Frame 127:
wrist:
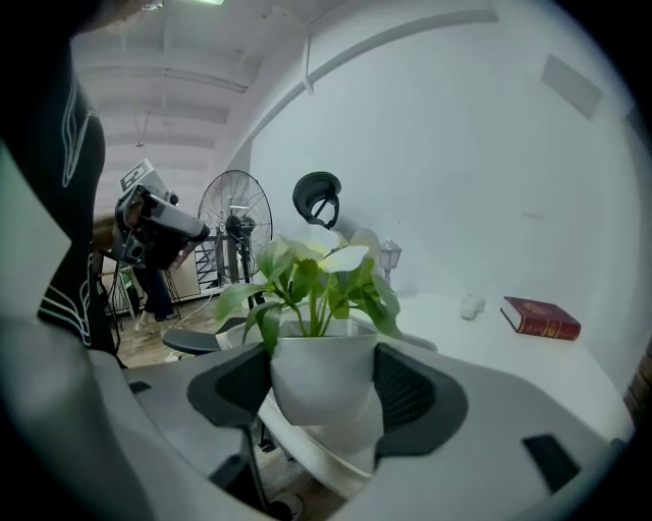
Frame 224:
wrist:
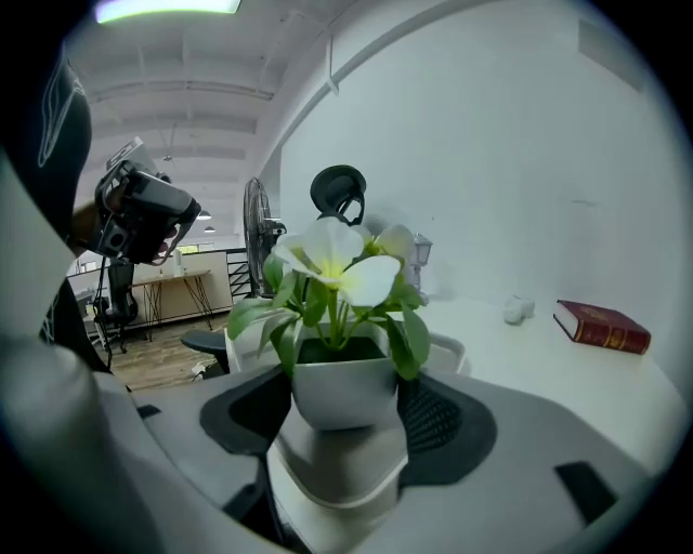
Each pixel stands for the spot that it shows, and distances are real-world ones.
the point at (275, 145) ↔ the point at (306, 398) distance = 232.9 centimeters.
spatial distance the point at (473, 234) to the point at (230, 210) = 535.8 centimeters.
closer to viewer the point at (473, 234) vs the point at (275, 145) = The point at (473, 234).
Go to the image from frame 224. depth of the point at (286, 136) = 134.7 centimeters.
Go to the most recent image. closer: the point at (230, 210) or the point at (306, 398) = The point at (306, 398).
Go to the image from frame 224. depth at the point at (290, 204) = 144.2 centimeters.
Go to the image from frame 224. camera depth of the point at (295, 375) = 8.5 centimeters.
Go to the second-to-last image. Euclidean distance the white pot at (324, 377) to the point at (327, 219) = 68.2 centimeters.
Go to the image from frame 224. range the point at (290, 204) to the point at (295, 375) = 165.0 centimeters.
